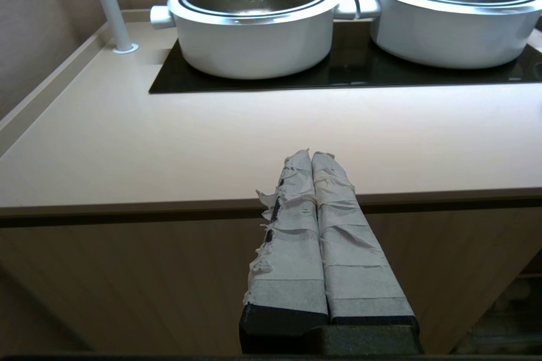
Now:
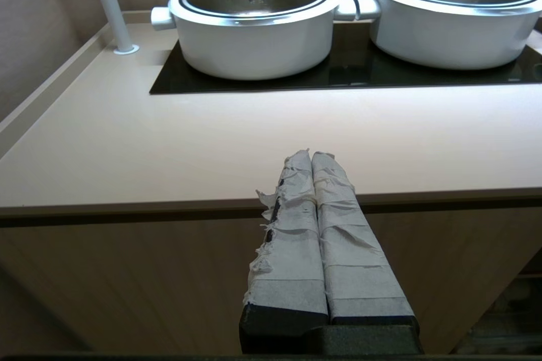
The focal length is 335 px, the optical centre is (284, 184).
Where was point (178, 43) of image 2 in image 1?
[177, 42]
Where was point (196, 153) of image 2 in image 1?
[195, 152]
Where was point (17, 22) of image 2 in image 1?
[15, 20]
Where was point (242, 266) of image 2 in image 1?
[242, 266]
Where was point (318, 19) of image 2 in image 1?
[318, 17]
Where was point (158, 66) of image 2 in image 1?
[158, 65]
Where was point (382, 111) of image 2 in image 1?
[382, 110]
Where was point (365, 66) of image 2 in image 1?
[366, 65]
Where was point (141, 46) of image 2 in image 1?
[140, 45]
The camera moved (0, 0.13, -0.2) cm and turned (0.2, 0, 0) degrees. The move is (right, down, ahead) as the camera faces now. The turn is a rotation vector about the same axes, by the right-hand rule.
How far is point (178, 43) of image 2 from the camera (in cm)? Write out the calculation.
Same point in image 1: (177, 42)
Lens distortion: small
Without the rotation = (177, 42) rotated by (-0.2, 0, 0) degrees = (177, 43)
Parallax in x = 177 - 178 = -1 px, too small to triangulate
Estimated depth ≈ 78.6 cm
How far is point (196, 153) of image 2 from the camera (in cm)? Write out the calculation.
Same point in image 1: (195, 152)
Lens distortion: small
Without the rotation = (195, 152) rotated by (-0.2, 0, 0) degrees = (195, 153)
Parallax in x = 195 - 196 = -1 px, too small to triangulate
Estimated depth ≈ 48.4 cm
